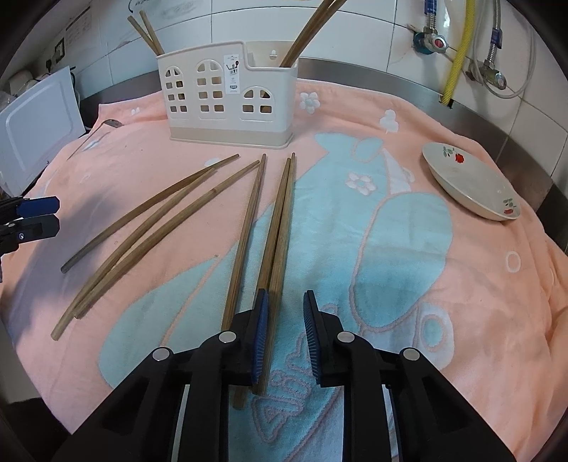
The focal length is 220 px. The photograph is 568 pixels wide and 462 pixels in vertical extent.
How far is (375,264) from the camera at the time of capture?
6.02 inches

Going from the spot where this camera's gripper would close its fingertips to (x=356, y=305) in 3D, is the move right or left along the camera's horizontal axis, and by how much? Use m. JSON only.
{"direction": "right", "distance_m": 0.047}

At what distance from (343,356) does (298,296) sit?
7.2 cm

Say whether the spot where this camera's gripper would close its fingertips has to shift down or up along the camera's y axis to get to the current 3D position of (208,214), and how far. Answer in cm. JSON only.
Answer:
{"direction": "up", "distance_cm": 6.0}

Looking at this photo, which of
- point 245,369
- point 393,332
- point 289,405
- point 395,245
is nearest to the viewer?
point 245,369

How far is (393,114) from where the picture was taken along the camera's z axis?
29.7 centimetres

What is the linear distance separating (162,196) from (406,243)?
0.236 metres

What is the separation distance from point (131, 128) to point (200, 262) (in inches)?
15.82

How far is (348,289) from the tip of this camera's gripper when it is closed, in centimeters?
4.4

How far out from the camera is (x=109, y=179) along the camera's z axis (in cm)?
22.1

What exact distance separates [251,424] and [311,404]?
0.114ft

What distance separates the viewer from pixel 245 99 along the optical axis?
214 mm

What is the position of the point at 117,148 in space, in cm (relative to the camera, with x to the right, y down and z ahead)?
(-29.5, -16.6, 27.9)

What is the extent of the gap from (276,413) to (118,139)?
1.588 ft

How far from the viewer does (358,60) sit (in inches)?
10.45

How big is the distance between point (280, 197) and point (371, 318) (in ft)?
0.418

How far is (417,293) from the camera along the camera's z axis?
0.452ft

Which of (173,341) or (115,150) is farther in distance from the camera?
(115,150)

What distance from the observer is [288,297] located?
136 mm

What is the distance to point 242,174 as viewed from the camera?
21.7 cm

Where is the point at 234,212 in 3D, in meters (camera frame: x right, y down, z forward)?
(-0.042, -0.025, 0.184)

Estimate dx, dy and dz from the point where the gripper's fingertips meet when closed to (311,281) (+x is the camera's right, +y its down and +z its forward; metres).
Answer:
(0.017, -0.010, 0.014)

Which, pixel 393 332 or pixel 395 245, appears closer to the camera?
pixel 393 332

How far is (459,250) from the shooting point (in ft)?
0.536

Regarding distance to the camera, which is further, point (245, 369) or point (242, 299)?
point (242, 299)

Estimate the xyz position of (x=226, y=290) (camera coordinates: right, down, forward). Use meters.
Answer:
(-0.037, 0.032, 0.138)

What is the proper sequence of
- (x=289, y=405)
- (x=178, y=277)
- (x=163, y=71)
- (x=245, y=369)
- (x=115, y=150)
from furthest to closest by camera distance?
(x=115, y=150) → (x=163, y=71) → (x=178, y=277) → (x=289, y=405) → (x=245, y=369)
